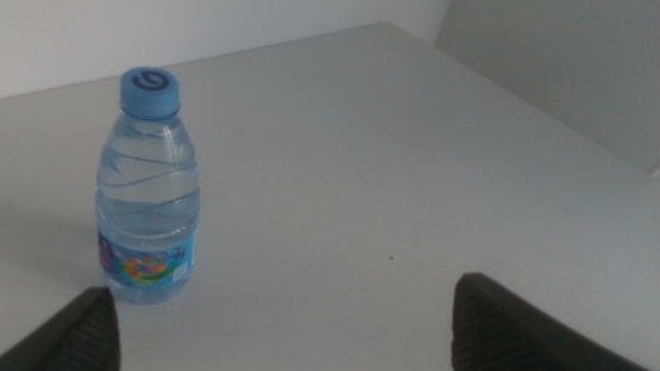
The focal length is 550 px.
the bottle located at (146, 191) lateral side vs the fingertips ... Left.
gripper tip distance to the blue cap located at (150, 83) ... 208 millimeters.
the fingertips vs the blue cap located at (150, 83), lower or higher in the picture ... Lower.
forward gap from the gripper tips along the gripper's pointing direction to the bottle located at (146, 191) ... 196 millimeters.
